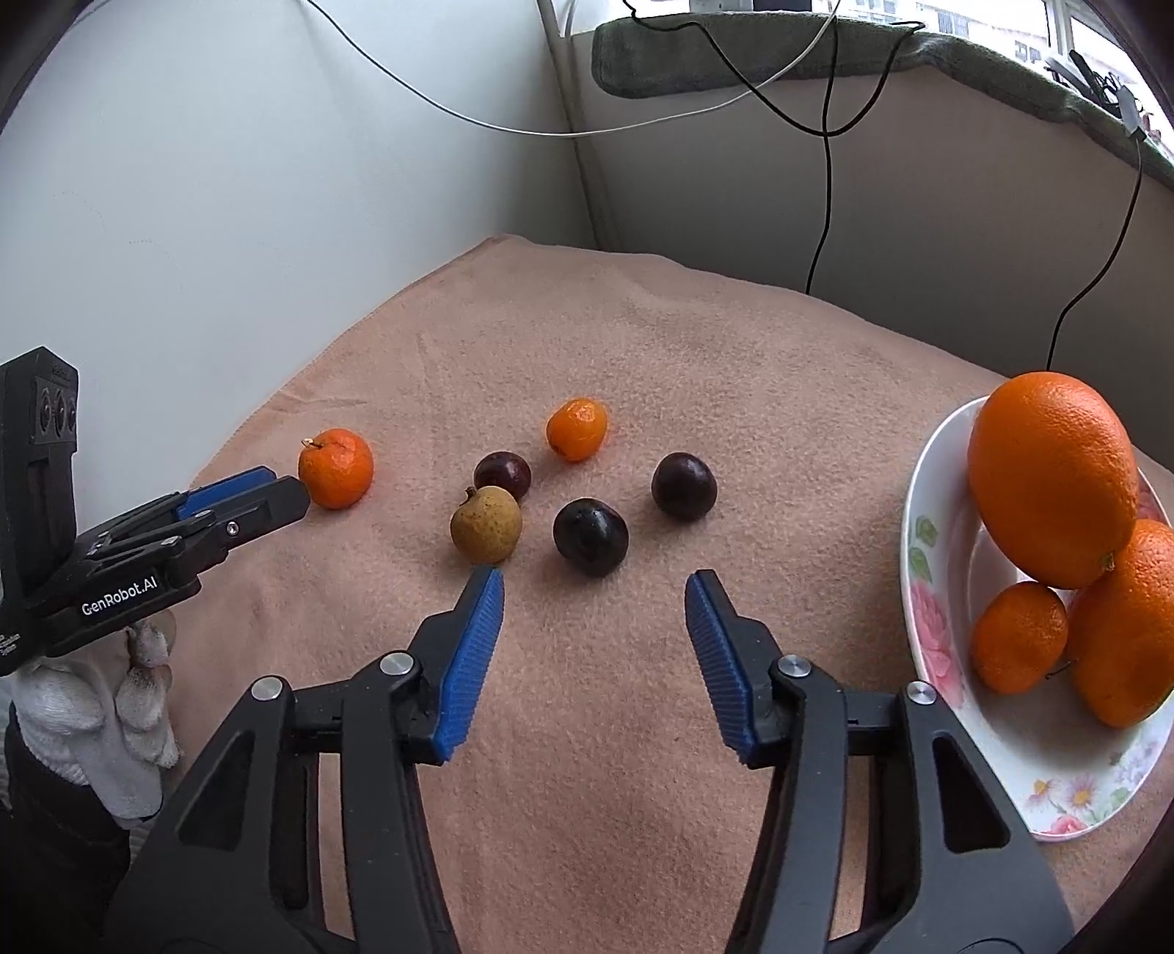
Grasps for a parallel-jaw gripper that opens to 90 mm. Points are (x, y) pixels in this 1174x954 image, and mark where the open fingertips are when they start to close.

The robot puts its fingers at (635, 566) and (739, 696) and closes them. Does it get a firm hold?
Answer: No

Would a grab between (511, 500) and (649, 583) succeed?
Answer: No

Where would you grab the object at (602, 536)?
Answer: [[571, 594], [612, 495]]

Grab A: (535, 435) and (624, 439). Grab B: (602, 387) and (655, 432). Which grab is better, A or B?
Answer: A

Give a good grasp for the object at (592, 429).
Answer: [[511, 423], [658, 440]]

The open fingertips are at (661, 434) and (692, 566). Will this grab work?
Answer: Yes

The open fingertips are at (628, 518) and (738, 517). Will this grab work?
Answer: No

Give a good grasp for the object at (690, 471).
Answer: [[624, 495], [741, 490]]

